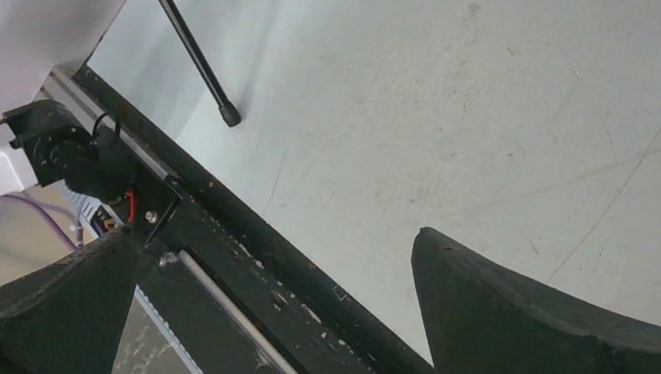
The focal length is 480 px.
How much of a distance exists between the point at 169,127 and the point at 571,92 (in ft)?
1.396

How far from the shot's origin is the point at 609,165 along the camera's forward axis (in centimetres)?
35.8

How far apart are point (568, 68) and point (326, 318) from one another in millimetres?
280

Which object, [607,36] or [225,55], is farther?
[225,55]

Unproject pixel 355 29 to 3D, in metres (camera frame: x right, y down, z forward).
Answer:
(0.024, -0.159, 0.487)

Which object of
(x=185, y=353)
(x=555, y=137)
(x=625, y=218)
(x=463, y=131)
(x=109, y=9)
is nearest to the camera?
(x=625, y=218)

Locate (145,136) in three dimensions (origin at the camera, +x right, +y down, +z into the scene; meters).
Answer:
(-0.239, -0.065, 0.595)

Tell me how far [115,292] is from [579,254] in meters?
0.323

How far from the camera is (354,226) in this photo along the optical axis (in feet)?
1.415

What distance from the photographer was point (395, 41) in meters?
0.462

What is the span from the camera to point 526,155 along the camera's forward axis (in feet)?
1.258

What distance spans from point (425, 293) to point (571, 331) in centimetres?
6.4

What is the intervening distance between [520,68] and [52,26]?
0.680 m

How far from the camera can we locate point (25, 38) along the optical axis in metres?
0.684

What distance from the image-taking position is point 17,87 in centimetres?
71.4

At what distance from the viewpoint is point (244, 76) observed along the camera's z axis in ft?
1.770

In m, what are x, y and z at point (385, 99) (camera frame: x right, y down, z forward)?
(0.049, -0.081, 0.450)

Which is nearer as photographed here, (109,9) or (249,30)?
(249,30)

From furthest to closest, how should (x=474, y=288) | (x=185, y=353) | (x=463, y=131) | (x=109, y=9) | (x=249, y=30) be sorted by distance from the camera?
(x=109, y=9), (x=249, y=30), (x=185, y=353), (x=463, y=131), (x=474, y=288)

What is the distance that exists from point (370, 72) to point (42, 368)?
417mm

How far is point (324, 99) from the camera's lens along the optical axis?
0.481m

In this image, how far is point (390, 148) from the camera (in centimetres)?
43.6

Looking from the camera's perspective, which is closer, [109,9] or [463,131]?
[463,131]
